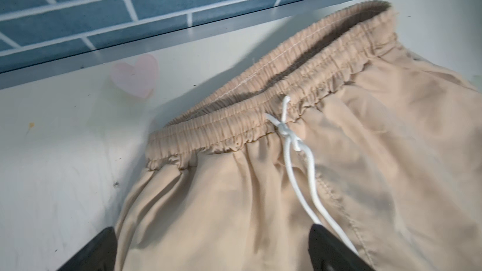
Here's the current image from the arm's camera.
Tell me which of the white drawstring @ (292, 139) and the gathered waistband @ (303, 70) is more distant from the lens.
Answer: The gathered waistband, it's more distant.
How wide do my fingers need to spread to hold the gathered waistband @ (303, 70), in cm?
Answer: Looks like 7.6 centimetres.
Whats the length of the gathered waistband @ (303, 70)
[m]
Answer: I'd put the gathered waistband @ (303, 70) at 0.288 metres.
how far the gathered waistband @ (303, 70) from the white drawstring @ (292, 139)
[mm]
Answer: It's about 81 millimetres.
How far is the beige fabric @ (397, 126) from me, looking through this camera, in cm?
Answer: About 23.4 centimetres from the camera.
